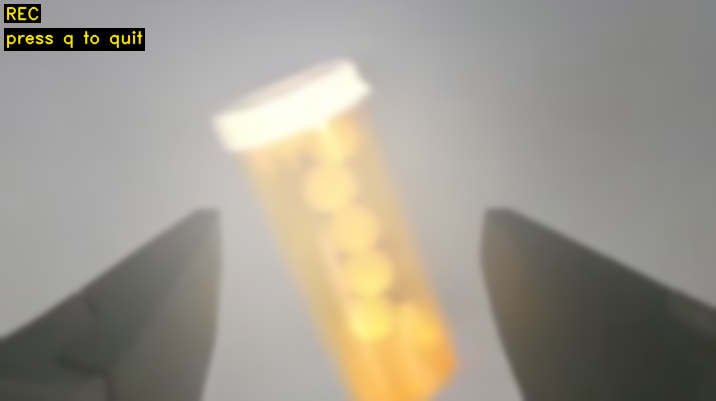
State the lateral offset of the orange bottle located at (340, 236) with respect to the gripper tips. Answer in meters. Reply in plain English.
Around 0.004 m left.

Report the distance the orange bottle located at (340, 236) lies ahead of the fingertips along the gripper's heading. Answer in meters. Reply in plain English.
The orange bottle located at (340, 236): 0.007 m.

